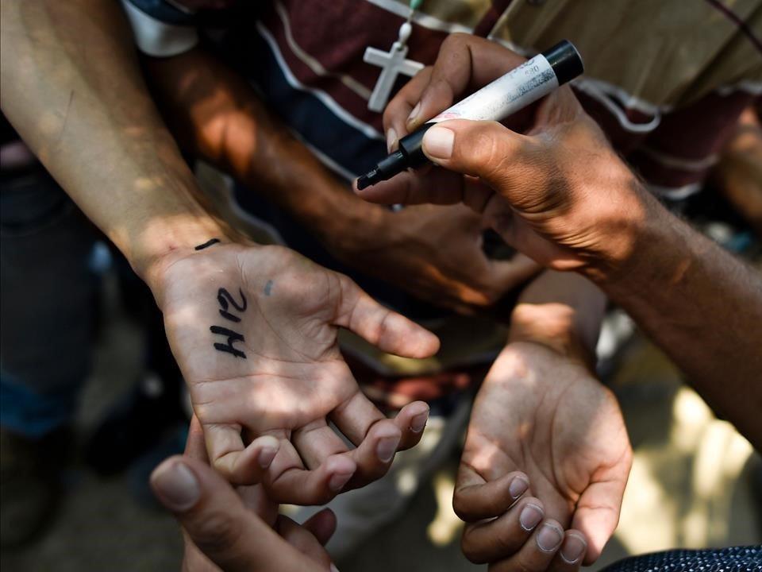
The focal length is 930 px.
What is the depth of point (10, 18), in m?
0.521
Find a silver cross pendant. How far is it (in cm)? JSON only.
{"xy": [390, 67], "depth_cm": 52.5}
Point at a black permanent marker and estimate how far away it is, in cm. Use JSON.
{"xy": [486, 105], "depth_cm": 47.0}
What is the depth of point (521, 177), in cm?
43.9
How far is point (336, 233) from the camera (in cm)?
58.6
